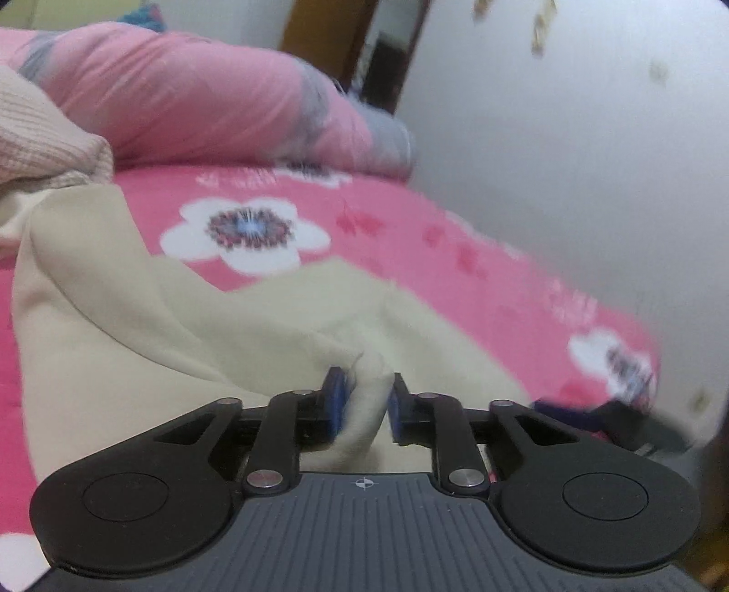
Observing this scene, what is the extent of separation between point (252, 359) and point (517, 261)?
24.82 inches

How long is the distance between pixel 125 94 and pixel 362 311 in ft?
1.827

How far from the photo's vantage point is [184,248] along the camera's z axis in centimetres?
36.3

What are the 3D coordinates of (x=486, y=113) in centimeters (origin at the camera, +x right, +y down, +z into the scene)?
(60.0, -94.3, 145.3)

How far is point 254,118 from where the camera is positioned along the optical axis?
23.71 inches

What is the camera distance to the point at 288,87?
2.060ft

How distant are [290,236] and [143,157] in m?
0.378

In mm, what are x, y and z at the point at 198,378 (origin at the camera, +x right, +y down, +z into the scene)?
(-98, 45, 178)

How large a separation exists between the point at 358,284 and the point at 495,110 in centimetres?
157.8

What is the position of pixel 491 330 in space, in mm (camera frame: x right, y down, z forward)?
(148, 36, 387)

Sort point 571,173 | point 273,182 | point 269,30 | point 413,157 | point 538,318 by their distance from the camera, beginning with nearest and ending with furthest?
1. point 538,318
2. point 273,182
3. point 413,157
4. point 571,173
5. point 269,30

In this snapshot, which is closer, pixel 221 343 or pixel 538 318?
pixel 221 343

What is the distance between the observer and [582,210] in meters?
1.179

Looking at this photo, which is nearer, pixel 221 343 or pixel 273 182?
pixel 221 343

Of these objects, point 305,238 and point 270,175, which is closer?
point 305,238

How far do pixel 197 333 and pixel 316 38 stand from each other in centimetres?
254.3

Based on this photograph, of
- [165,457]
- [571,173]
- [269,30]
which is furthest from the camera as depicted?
[269,30]

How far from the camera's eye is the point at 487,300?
1.520 feet

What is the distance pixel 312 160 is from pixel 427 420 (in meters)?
0.863

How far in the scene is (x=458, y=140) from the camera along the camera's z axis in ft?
5.320

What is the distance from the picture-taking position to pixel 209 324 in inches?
7.70

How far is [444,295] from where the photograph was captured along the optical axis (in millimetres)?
438

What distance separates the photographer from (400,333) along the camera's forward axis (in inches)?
10.18
